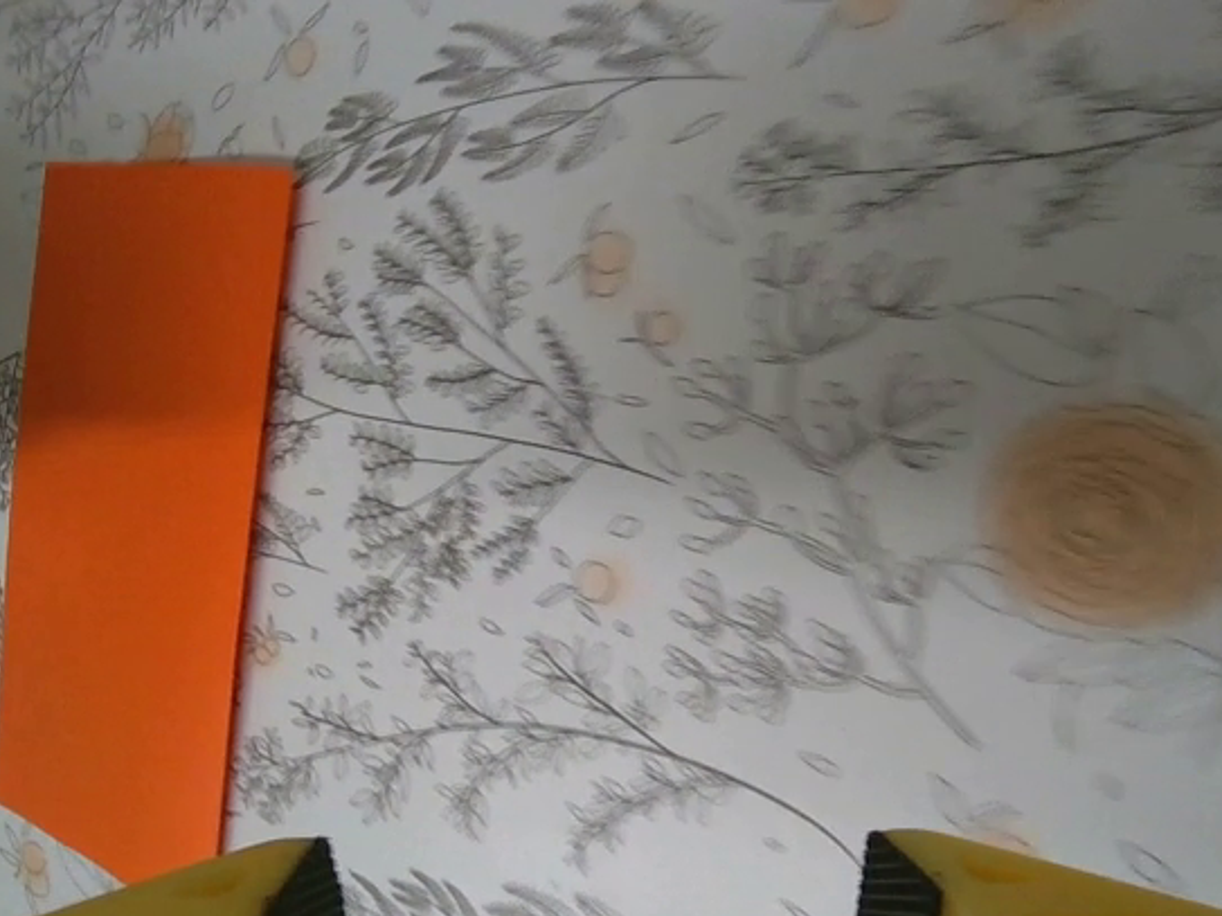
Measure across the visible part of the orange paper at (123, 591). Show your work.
True size: about 19.8 cm
Opposite edges: (94, 859), (171, 168)
Apparent size = sqrt((171 - 94)^2 + (859 - 168)^2) = 695 px
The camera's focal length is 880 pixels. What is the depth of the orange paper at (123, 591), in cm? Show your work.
Depth = focal length * true size / apparent size = 880 * 19.8 / 695 = 25.1 cm
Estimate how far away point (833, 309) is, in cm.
16.7
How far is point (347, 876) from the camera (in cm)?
22.1
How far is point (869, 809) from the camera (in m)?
0.169
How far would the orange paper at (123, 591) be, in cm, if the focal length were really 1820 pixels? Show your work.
Depth = focal length * true size / apparent size = 1820 * 19.8 / 695 = 51.9 cm
